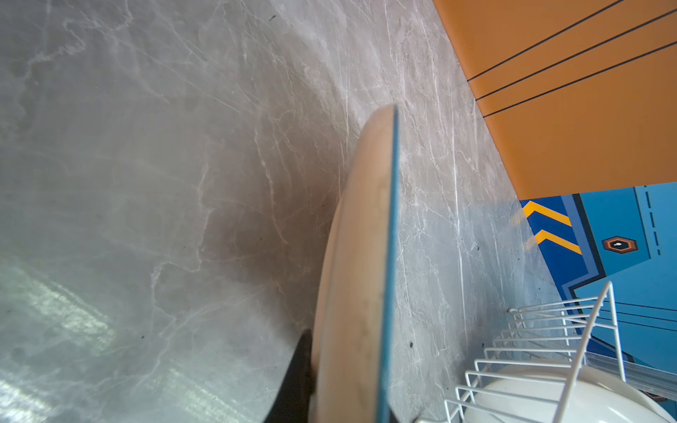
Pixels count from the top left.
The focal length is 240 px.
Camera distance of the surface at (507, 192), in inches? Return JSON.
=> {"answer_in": 17.7}
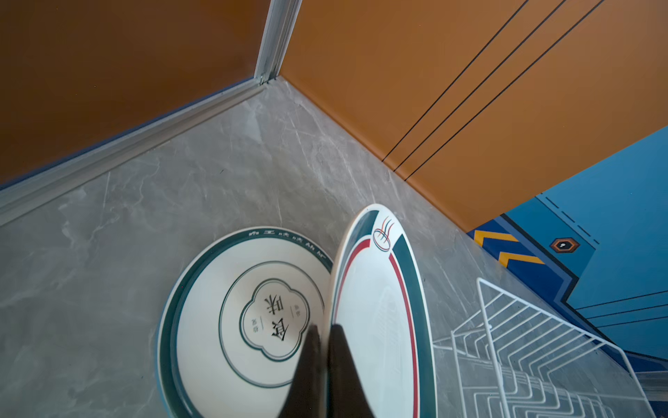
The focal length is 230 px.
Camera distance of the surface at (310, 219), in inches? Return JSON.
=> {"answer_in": 14.7}
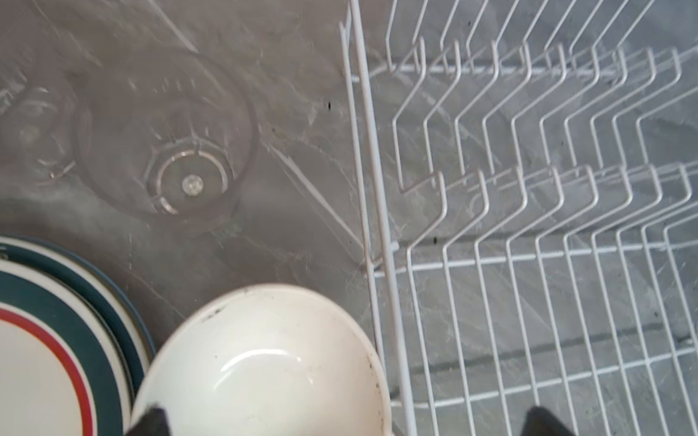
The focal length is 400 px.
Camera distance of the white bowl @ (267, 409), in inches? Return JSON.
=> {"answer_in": 8.9}
